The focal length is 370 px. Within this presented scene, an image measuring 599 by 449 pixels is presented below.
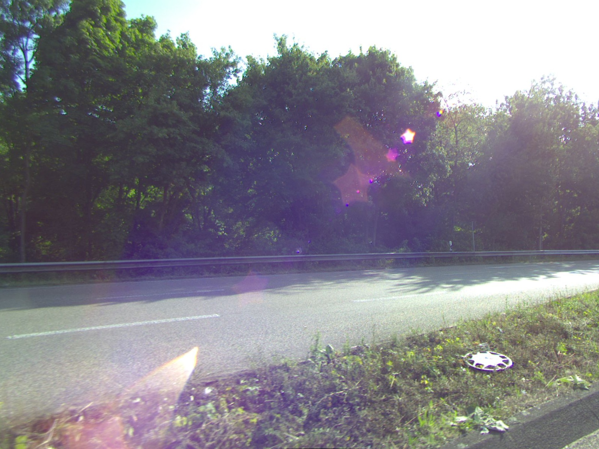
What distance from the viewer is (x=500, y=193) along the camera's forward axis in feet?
89.8

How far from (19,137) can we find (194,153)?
799cm

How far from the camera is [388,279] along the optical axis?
459 inches

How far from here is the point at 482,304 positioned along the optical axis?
22.5 ft

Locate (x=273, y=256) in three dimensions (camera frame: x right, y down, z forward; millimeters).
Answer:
(-1151, 1365, 16342)

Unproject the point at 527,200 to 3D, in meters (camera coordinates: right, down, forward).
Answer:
(20.62, -2.06, 32.22)

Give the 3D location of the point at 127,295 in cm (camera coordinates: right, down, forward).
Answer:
(-411, 164, 909)

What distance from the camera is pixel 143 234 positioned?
19.3m

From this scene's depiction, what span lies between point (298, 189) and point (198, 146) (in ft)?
21.0

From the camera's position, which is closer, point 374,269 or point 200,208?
point 374,269

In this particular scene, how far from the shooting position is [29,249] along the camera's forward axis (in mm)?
19295

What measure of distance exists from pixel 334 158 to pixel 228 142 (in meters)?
5.60

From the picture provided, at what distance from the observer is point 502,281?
10658 millimetres

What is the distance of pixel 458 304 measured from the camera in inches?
273

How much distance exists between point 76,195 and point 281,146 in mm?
10231

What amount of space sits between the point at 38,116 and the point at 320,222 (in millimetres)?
13999

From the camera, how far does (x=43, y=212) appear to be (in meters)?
18.4

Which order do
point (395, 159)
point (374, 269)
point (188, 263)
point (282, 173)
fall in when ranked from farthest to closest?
point (395, 159), point (282, 173), point (374, 269), point (188, 263)

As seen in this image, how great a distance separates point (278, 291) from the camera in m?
9.39

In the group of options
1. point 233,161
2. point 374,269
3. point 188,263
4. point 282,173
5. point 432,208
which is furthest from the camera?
point 432,208

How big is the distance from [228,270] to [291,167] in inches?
337

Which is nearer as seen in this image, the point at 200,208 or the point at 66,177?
the point at 66,177

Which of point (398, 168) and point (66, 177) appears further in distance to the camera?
point (398, 168)
